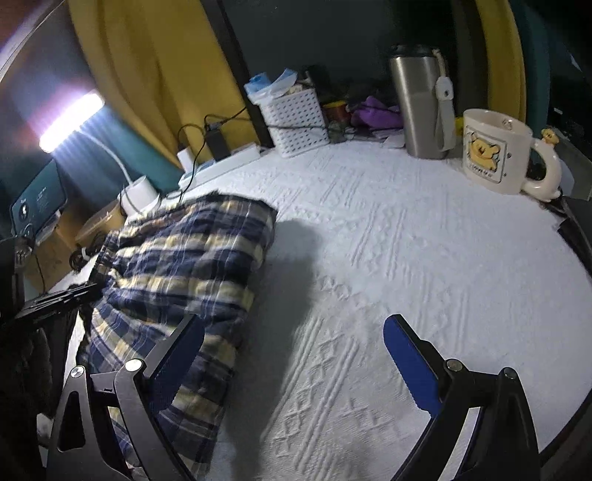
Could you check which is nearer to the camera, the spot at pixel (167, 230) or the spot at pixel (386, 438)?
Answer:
spot at pixel (386, 438)
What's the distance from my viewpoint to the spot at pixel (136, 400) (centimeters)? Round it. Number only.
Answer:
5
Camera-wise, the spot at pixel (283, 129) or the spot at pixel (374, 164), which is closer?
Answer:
spot at pixel (374, 164)
